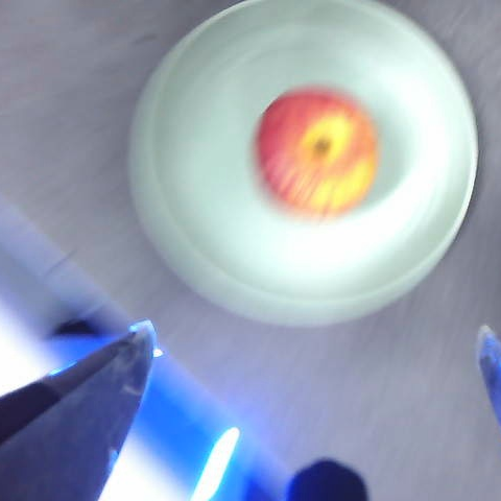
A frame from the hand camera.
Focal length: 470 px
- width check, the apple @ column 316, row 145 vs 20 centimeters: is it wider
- No
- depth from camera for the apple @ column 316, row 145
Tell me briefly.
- Estimated at 24.1 centimeters.
